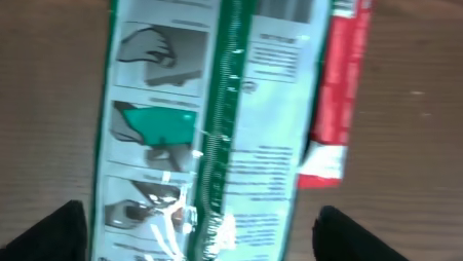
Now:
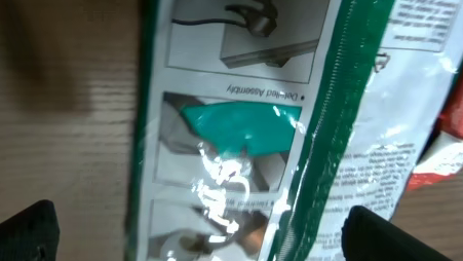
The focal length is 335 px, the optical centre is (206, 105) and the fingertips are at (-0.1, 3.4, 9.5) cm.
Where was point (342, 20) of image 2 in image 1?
[216, 60]
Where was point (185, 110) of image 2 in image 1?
[124, 111]
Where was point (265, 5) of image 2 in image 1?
[169, 51]
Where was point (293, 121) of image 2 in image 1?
[191, 121]
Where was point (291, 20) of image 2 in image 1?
[185, 59]
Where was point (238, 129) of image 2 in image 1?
[157, 125]
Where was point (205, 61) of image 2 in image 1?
[136, 82]
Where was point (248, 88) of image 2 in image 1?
[163, 99]
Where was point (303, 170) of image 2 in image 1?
[202, 157]
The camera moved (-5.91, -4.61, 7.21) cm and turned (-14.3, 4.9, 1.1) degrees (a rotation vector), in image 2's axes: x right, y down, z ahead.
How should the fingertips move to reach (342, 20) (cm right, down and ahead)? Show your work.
Same point in image 1: (216, 60)
Lens distortion: small
With the camera's turn undone = (216, 60) rotated by (14.3, -4.9, -1.1) degrees = (185, -30)
Disparity in x = 185 - 342 = -157 px
Pixels from centre = 185 - 206 = -21 px
Depth = (focal length × move right - pixels from centre × move ahead) / disparity = (335 × (-5.91) - (-21) × 7.21) / (-157) = (-1979.85 - (-151.41)) / (-157) = -1828.44 / (-157) = 11.6 cm
Right of the camera = (x - centre x) × depth / focal length = (342 - 206) × 11.6 / 335 = 4.7 cm
Down from the camera = (y - centre y) × depth / focal length = (20 - 105) × 11.6 / 335 = -2.9 cm
From the fingertips = (right, down, depth) - fingertips = (4.7, -2.9, 11.6) - (-0.1, 3.4, 9.5) = (4.8, -6.3, 2.1) cm
Would closing now pinch that exact spot? no
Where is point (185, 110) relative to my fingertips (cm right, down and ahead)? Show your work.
Same point in image 1: (124, 111)
Lens distortion: small
With the camera's turn undone = (124, 111) rotated by (14.3, -4.9, -1.1) degrees = (89, 27)
Disparity in x = 89 - 185 = -96 px
Pixels from centre = 89 - 206 = -117 px
Depth = (focal length × move right - pixels from centre × move ahead) / disparity = (335 × (-5.91) - (-117) × 7.21) / (-96) = (-1979.85 - (-843.57)) / (-96) = -1136.28 / (-96) = 11.8 cm
Right of the camera = (x - centre x) × depth / focal length = (185 - 206) × 11.8 / 335 = -0.7 cm
Down from the camera = (y - centre y) × depth / focal length = (110 - 105) × 11.8 / 335 = 0.2 cm
From the fingertips = (right, down, depth) - fingertips = (-0.7, 0.2, 11.8) - (-0.1, 3.4, 9.5) = (-0.6, -3.2, 2.3) cm
Would closing now pinch that exact spot? no
